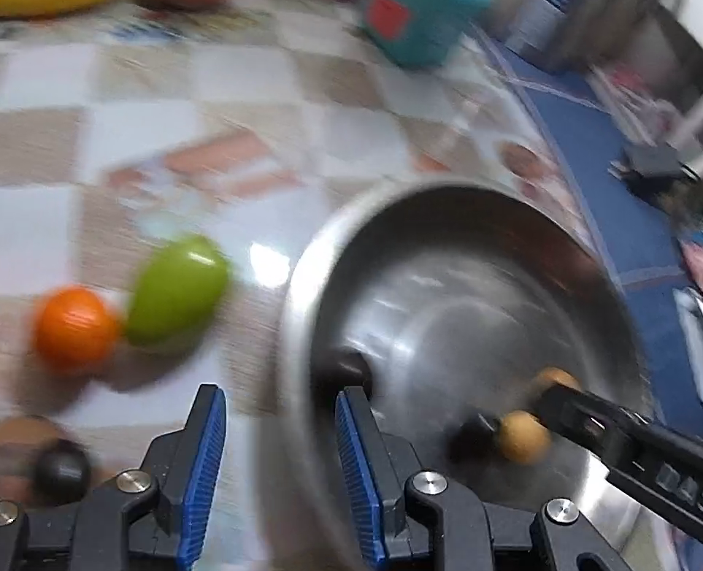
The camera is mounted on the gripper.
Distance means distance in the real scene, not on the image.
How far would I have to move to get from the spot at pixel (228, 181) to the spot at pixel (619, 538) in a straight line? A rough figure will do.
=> approx. 0.29 m
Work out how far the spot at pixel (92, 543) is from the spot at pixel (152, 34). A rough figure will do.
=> approx. 0.32 m
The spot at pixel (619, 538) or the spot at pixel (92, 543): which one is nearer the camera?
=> the spot at pixel (92, 543)
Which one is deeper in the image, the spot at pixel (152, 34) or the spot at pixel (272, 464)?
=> the spot at pixel (152, 34)
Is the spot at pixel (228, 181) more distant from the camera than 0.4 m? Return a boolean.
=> false
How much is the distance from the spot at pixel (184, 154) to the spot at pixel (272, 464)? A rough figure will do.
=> approx. 0.17 m
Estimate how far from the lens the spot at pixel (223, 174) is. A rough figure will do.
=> approx. 0.23 m
